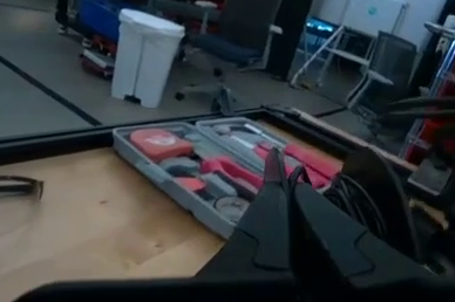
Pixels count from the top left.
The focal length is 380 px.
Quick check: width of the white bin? 38 cm
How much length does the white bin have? 62 cm
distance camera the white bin 259 cm
